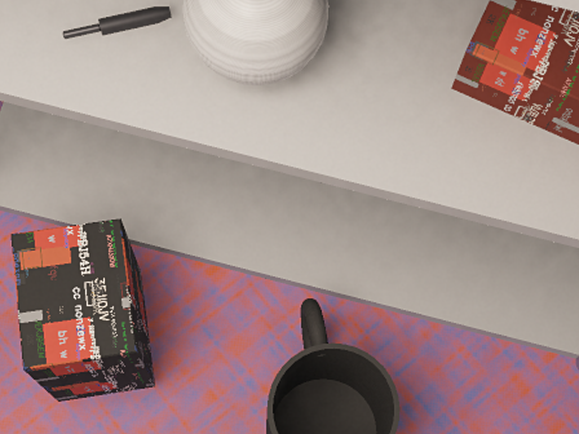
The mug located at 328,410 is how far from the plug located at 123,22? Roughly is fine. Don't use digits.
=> twenty-nine centimetres
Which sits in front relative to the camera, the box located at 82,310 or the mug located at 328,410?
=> the box
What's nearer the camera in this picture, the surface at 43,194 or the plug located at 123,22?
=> the plug located at 123,22
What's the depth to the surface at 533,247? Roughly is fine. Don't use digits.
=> seventy-three centimetres
